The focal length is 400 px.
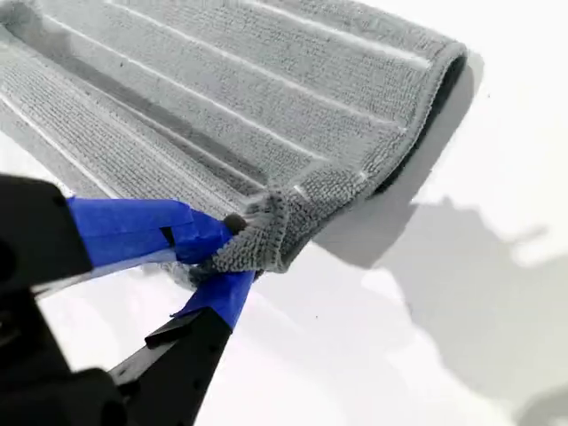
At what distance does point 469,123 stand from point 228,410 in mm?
219

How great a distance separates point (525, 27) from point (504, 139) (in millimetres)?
44

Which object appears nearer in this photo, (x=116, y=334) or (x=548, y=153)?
(x=548, y=153)

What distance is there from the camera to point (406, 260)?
0.185m

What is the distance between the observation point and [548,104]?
0.154 metres

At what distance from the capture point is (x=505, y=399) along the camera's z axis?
0.541 feet

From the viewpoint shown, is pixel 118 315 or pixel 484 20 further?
pixel 118 315

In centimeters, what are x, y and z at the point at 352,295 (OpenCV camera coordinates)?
(3.3, 4.1, 20.0)

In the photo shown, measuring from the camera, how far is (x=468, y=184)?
0.170m

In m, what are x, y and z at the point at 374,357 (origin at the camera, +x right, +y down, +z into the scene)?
(0.043, 0.071, 0.197)

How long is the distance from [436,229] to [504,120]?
0.052 m

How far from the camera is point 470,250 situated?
170 mm

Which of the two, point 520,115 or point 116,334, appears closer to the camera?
point 520,115

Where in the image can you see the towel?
[222,89]

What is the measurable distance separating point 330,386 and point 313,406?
18 millimetres

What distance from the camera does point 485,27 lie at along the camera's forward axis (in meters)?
0.163

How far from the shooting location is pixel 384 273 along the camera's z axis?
19.1 centimetres

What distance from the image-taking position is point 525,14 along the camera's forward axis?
6.09 inches
